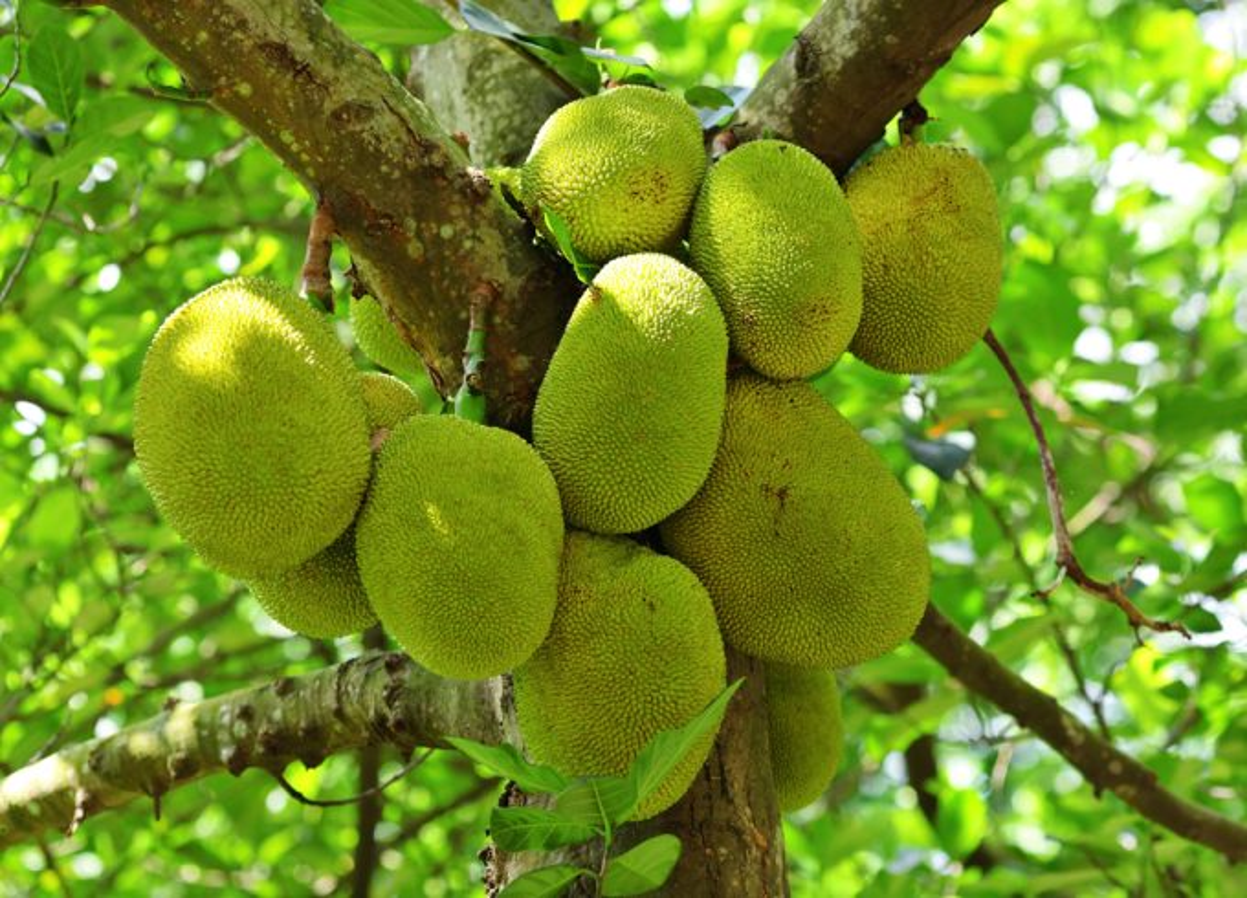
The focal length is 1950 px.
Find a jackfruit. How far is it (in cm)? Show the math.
Location: (252, 429)
Endpoints: (226, 283), (274, 572)
Apparent size = sqrt((274 - 226)^2 + (572 - 283)^2) = 293 px
Physical size: about 33.3 cm
Depth = focal length * physical size / apparent size = 1950 * 33.3 / 293 = 221.6 cm
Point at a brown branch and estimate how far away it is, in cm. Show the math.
Location: (1057, 515)
Endpoints: (983, 336), (1137, 629)
Apparent size = sqrt((1137 - 983)^2 + (629 - 336)^2) = 331 px
Physical size: about 42.8 cm
Depth = focal length * physical size / apparent size = 1950 * 42.8 / 331 = 252.1 cm
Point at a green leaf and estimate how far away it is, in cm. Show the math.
Location: (673, 746)
Endpoints: (624, 816), (743, 680)
Apparent size = sqrt((743 - 624)^2 + (816 - 680)^2) = 181 px
Physical size: about 18.3 cm
Depth = focal length * physical size / apparent size = 1950 * 18.3 / 181 = 197.2 cm
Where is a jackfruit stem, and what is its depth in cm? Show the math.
Location: (474, 361)
Endpoints: (468, 420), (483, 286)
Apparent size = sqrt((483 - 468)^2 + (420 - 286)^2) = 135 px
Physical size: about 16.3 cm
Depth = focal length * physical size / apparent size = 1950 * 16.3 / 135 = 235.4 cm
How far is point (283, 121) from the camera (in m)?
2.370
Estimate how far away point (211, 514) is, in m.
2.200
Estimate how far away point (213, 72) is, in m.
2.349
